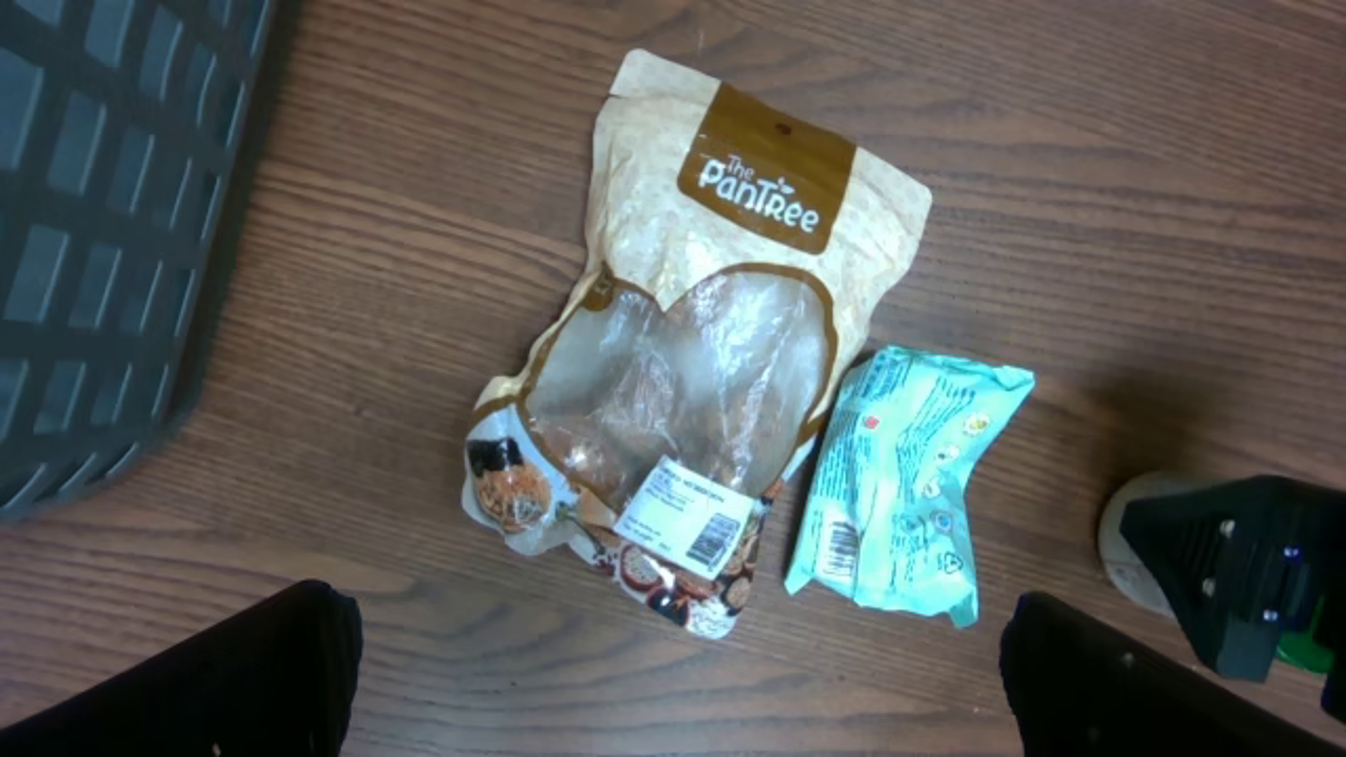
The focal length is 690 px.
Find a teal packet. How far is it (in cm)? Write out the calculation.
Position in the image: (928, 406)
Edge pixels: (879, 608), (940, 355)
Size in pixels = √((940 - 879)² + (608 - 355)²) = 260 px
Real size ≈ 11.2 cm
Distance from the camera = focal length × real size / size in pixels = 690 × 11.2 / 260 = 29.7 cm
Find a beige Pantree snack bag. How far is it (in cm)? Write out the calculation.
Position in the image: (638, 442)
Edge pixels: (583, 557), (787, 117)
Size in pixels = √((787 - 583)² + (557 - 117)²) = 485 px
Real size ≈ 21.1 cm
Distance from the camera = focal length × real size / size in pixels = 690 × 21.1 / 485 = 30.0 cm
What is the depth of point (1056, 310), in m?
0.33
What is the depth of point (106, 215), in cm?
19.5
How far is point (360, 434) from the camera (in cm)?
29.9
